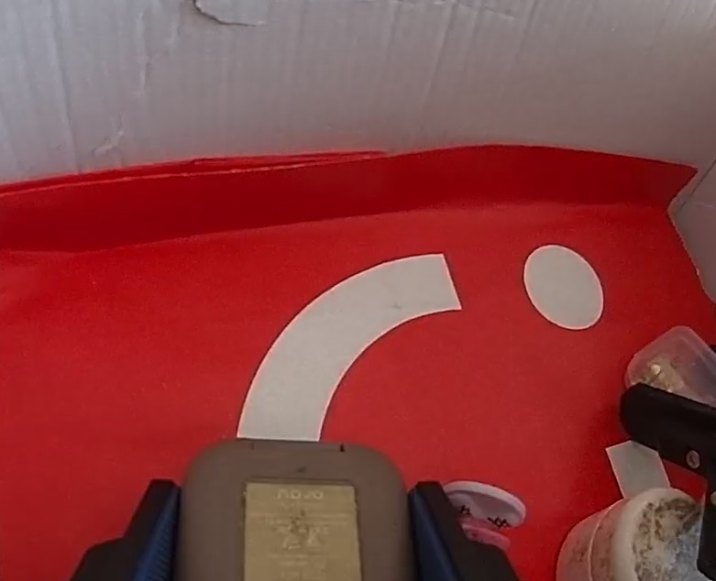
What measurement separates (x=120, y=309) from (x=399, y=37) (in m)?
0.102

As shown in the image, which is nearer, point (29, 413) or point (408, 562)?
point (408, 562)

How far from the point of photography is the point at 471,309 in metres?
0.169

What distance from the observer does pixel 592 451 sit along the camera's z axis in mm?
153

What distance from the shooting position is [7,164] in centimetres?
11.7

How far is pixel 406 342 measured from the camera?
0.517 ft

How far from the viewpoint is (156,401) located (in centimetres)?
13.0

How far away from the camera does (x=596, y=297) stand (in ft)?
0.605

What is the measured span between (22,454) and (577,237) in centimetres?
19.0

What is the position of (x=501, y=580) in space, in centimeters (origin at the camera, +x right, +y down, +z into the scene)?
(2.4, 4.6, 8.0)

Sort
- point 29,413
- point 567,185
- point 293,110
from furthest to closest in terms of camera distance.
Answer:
1. point 567,185
2. point 293,110
3. point 29,413

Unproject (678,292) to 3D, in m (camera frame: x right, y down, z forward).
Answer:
(0.128, -0.002, 0.198)

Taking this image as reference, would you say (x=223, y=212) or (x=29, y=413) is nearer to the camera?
(x=29, y=413)

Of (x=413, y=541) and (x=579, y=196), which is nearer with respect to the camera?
(x=413, y=541)

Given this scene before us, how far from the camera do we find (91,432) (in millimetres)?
121

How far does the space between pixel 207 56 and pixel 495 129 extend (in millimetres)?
89

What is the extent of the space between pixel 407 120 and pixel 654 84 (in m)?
0.089

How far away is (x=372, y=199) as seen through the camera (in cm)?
16.9

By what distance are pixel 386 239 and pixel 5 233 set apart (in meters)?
0.112

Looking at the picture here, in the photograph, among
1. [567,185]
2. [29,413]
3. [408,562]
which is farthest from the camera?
[567,185]

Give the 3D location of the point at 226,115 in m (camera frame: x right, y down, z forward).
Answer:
(-0.032, -0.045, 0.134)

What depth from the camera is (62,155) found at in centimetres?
12.3

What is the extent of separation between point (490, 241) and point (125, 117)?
0.392 feet
